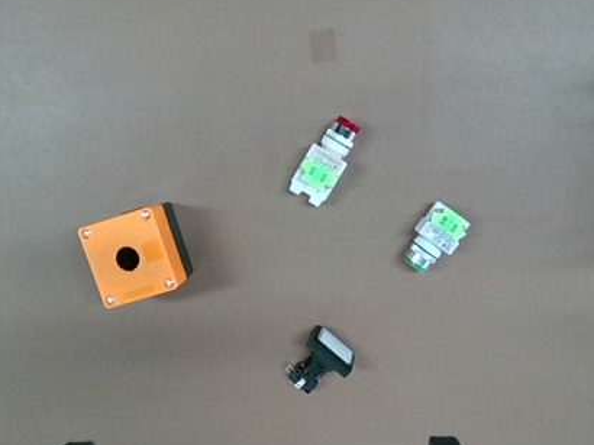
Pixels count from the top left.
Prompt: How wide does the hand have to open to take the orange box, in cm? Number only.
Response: 9

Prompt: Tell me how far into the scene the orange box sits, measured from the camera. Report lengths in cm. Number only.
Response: 49

